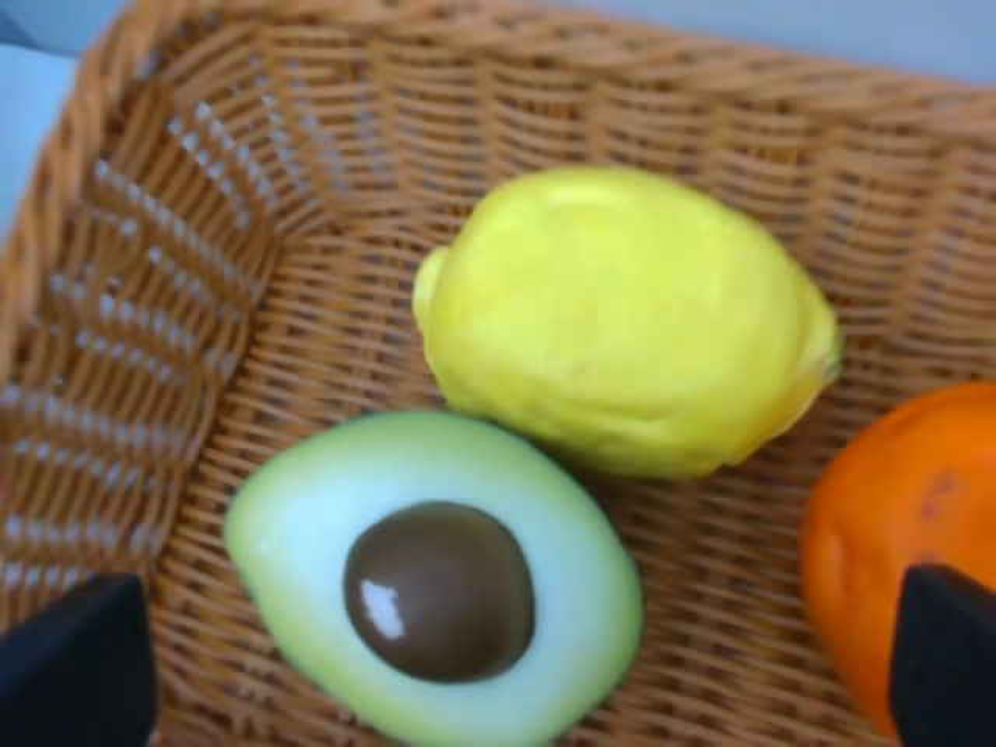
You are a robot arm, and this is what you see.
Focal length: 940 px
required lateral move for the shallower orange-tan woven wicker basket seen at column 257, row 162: left
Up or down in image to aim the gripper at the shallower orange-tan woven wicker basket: up
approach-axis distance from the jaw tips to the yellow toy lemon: 6.3 centimeters
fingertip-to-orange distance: 8.7 centimeters
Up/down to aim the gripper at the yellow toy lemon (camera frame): up
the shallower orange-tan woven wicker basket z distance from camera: 22.9 centimeters
